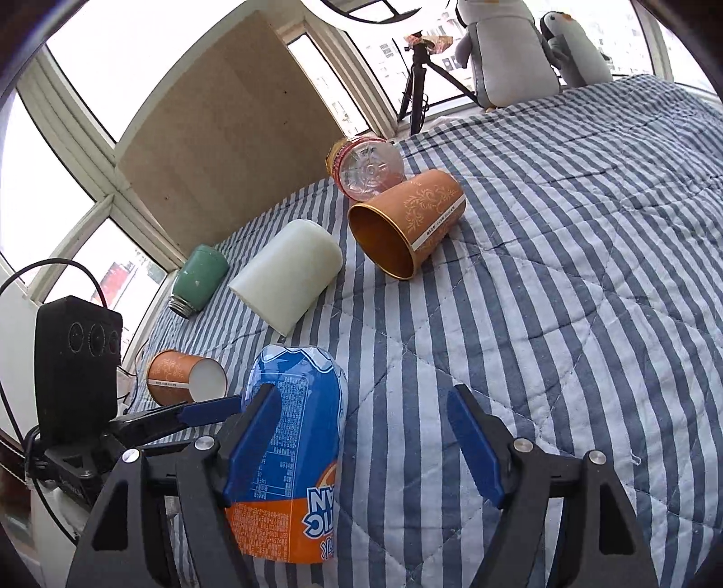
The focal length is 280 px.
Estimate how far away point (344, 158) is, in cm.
27.5
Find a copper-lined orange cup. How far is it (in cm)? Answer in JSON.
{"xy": [407, 226], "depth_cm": 18.2}
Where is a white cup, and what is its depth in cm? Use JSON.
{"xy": [289, 276], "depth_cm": 22.7}
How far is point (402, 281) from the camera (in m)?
0.23
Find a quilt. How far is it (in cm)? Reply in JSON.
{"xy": [565, 272], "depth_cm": 15.2}
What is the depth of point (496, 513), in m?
0.10
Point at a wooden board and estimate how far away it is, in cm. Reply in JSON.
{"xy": [217, 145], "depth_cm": 44.9}
